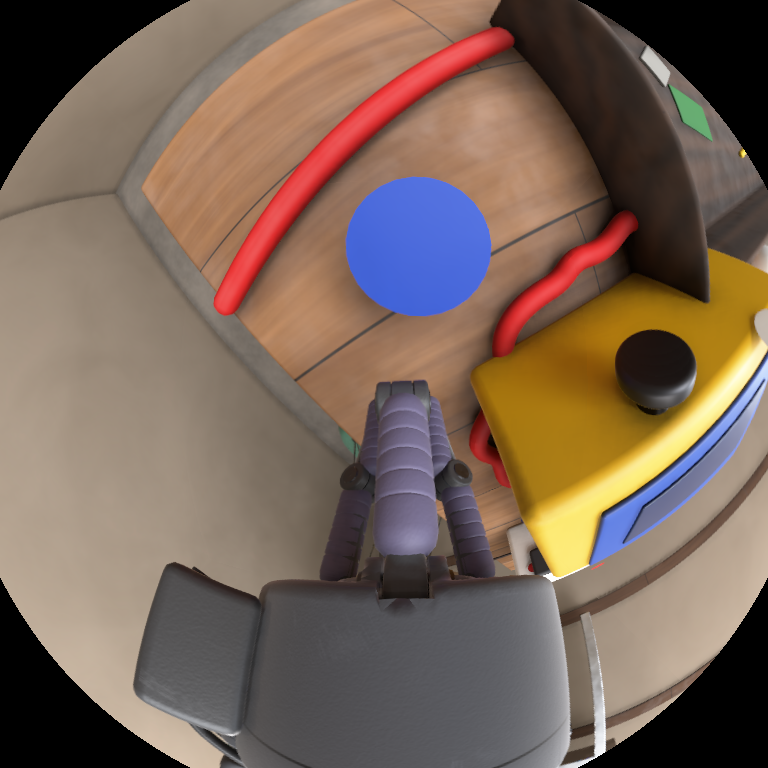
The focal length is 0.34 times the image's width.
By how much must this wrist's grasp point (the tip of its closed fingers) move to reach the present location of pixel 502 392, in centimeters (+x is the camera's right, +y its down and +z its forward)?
(6.8, -0.7, 2.6)

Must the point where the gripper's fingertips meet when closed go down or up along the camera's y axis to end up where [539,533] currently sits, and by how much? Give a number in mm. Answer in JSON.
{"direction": "down", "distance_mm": 60}

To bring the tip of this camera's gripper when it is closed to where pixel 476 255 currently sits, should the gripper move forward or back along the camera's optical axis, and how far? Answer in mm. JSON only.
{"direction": "back", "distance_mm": 26}

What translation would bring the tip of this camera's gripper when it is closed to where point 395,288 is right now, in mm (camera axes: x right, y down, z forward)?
(-5, -57, -15)

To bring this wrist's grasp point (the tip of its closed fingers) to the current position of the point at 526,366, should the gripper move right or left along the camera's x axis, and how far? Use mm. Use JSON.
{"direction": "right", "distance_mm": 88}

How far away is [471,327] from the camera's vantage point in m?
0.19

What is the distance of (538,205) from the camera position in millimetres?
131

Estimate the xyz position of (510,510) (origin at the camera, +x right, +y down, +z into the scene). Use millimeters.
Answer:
(195, 195, 334)

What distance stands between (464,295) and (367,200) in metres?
0.06

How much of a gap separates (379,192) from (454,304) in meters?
0.06

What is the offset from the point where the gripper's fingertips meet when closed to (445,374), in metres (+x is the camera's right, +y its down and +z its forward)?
(0.041, -0.020, 0.078)

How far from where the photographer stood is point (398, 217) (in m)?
0.10

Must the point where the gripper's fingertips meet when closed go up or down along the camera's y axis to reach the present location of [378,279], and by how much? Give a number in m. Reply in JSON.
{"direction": "up", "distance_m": 0.061}

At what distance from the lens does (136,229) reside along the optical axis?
661 mm

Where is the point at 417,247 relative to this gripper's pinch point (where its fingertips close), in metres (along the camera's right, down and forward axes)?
(0.005, -0.074, -0.026)

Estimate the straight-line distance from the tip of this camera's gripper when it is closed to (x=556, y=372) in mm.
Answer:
100

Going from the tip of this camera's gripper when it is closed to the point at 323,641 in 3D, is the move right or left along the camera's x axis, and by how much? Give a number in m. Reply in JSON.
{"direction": "left", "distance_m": 0.020}

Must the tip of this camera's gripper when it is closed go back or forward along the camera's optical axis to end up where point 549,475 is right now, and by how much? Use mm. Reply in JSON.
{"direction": "back", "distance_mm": 34}

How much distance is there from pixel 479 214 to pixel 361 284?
2.57 inches

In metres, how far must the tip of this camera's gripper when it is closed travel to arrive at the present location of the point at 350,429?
0.13
